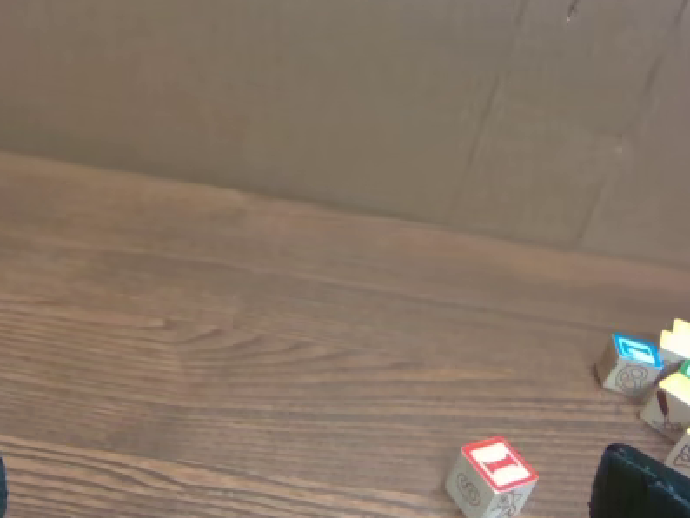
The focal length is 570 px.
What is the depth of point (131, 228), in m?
0.508
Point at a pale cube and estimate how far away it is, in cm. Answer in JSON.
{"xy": [490, 480], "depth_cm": 27.9}
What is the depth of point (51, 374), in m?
0.335
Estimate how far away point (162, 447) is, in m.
0.303
